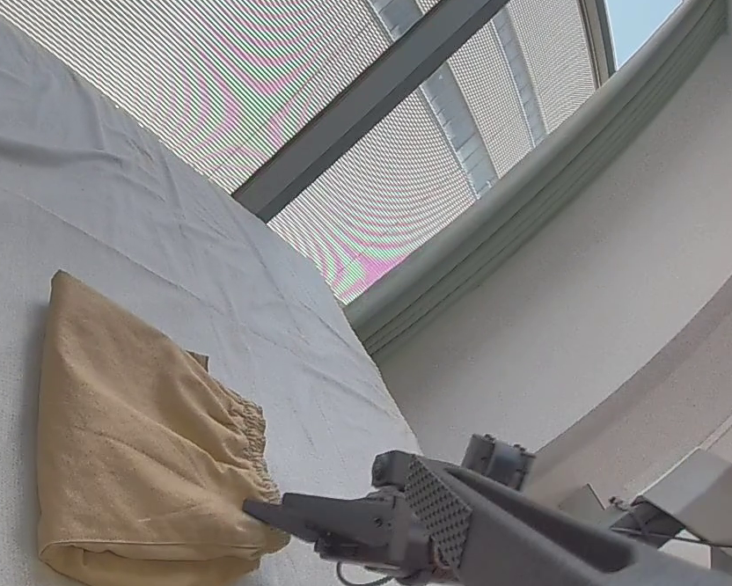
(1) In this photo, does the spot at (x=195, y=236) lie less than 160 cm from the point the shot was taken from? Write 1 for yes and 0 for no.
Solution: 1
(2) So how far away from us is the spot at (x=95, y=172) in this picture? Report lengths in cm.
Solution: The spot at (x=95, y=172) sits about 59.0 cm away.
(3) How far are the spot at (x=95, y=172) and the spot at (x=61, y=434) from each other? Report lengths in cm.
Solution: Just about 49.1 cm.
